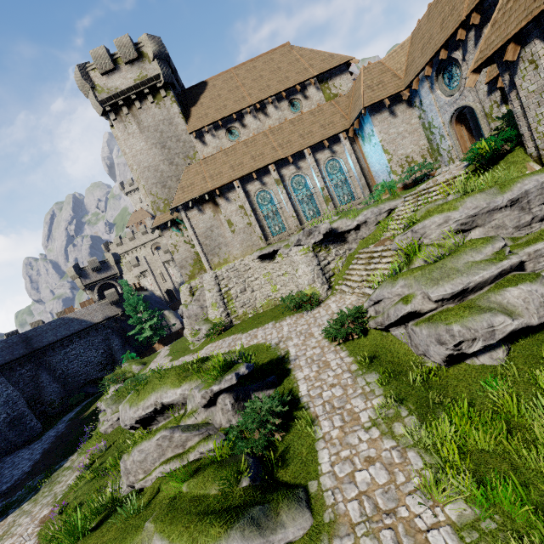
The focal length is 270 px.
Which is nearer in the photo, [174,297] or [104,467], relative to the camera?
[104,467]

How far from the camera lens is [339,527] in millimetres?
4699

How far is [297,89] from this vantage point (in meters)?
23.5

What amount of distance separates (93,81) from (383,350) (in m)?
29.8

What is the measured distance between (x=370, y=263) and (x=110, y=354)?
37.9 metres

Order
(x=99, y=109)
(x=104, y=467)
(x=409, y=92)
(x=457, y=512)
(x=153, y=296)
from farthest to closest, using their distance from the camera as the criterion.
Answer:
(x=153, y=296) → (x=99, y=109) → (x=409, y=92) → (x=104, y=467) → (x=457, y=512)

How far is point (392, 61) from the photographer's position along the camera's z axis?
744 inches

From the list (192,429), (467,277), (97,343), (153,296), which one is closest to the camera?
(467,277)

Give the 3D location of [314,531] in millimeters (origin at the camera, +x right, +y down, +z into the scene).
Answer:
(756, 4576, 4793)

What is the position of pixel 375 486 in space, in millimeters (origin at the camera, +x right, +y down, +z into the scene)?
(1930, 4010, 5082)

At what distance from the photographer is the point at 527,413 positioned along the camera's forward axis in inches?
206

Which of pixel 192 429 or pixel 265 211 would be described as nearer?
pixel 192 429

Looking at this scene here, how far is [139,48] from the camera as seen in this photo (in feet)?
74.7

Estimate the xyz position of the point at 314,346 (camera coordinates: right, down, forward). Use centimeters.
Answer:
(177, 306, 1119)

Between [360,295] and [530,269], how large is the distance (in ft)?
20.7

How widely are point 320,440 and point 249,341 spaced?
28.1ft

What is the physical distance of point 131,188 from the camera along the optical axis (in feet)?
230

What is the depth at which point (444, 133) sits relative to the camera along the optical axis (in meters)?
16.6

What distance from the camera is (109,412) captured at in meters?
16.6

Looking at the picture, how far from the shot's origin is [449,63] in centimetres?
1464

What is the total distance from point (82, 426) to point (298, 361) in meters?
24.1

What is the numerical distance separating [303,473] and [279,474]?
0.61m

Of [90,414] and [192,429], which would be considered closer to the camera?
[192,429]
